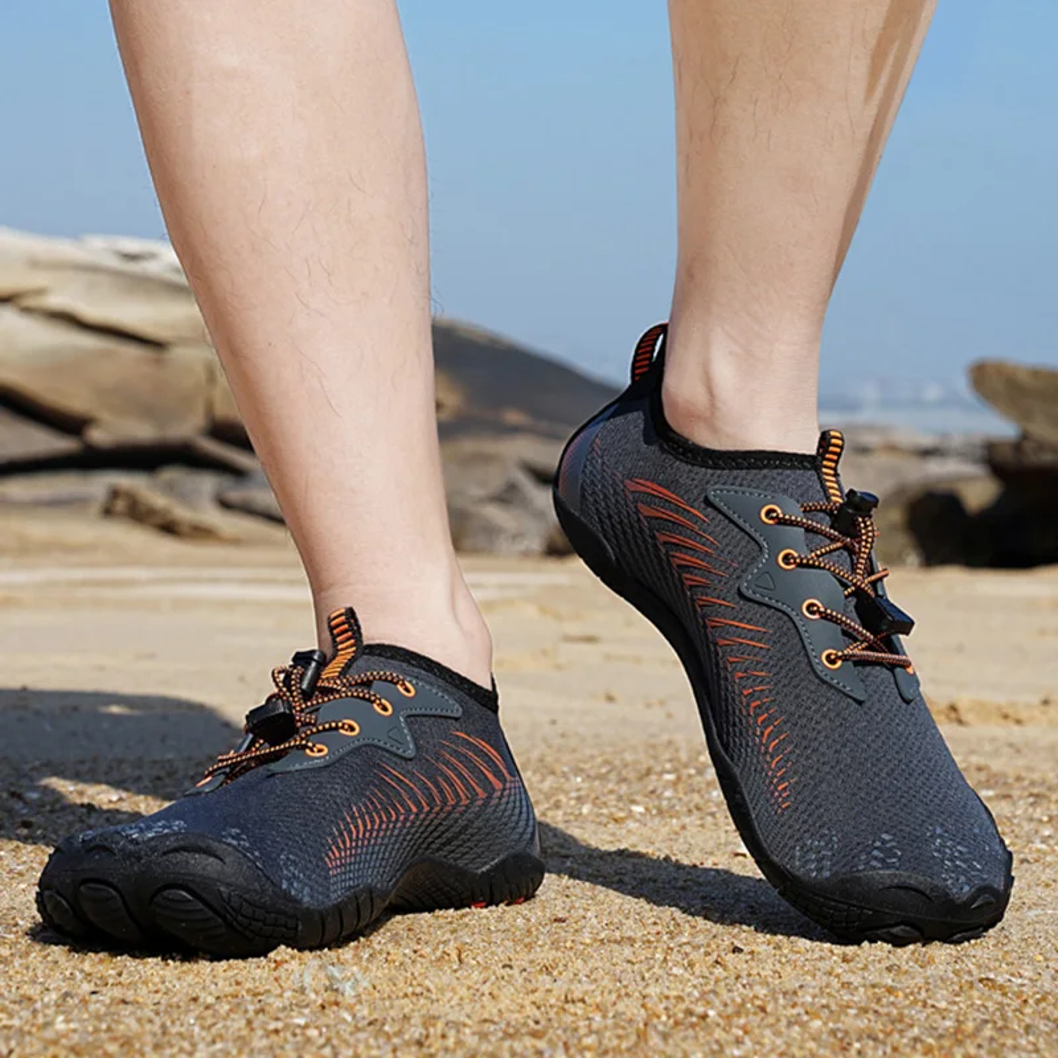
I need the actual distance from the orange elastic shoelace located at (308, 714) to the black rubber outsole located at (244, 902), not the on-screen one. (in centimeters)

My estimate is 11.9cm.

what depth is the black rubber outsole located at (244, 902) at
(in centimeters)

Approximately 94.5cm.

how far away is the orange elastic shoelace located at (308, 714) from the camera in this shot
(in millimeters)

Close to 1039mm.

